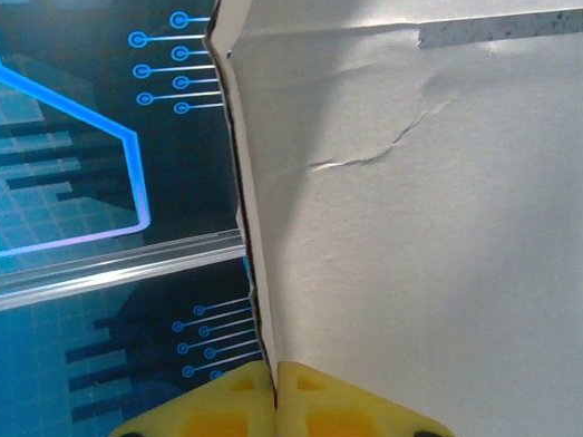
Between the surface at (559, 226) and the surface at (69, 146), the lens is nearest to the surface at (559, 226).
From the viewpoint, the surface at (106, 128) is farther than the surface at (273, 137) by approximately 367 mm.
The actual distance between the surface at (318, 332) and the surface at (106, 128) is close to 436 mm.
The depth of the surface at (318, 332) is 121 mm.
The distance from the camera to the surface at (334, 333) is 123 mm.
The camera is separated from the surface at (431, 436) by 63 mm.
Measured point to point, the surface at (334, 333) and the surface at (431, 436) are 61 mm apart.
